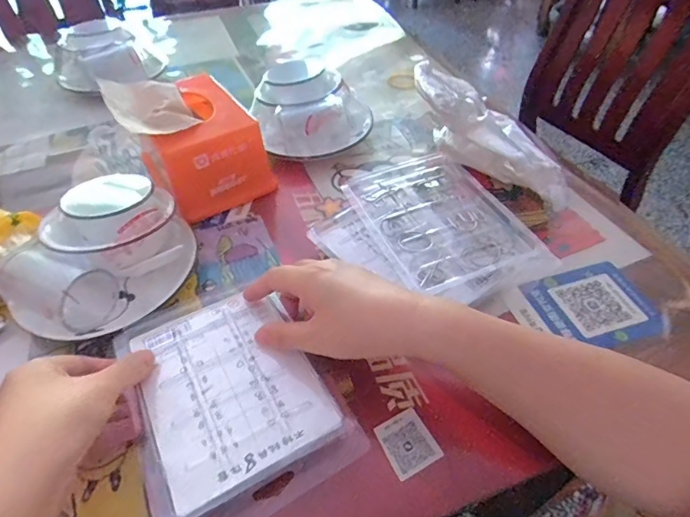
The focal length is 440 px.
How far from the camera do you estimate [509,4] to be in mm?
2402

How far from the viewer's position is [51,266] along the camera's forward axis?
35.6 cm

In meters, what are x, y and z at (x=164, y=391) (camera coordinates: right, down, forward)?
(-0.128, 0.094, 0.310)

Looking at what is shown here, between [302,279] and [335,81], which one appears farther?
[335,81]

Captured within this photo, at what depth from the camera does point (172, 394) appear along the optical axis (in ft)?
1.011

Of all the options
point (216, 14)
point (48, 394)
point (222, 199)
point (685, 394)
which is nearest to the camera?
point (48, 394)

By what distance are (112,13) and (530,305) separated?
2.443 m

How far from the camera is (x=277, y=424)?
0.954 ft

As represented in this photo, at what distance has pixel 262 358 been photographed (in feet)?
1.075

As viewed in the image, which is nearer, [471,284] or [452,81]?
[471,284]

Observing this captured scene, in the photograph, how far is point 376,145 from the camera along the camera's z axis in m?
0.559

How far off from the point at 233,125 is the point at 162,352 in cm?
23.6

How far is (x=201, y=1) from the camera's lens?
177.5 cm

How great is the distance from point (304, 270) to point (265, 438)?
4.49 inches

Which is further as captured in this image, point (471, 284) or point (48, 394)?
point (471, 284)

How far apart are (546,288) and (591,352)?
0.119 m

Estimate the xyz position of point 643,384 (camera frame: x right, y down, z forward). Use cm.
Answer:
(18.9, 8.0, 27.6)

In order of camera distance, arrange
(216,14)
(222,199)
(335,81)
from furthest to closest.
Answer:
(216,14)
(335,81)
(222,199)

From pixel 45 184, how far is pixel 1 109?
253mm

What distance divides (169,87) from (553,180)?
1.346ft

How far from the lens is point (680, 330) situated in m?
0.364

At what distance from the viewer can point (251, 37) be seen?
0.788 metres

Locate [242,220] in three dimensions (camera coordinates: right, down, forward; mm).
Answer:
(-109, -41, 466)
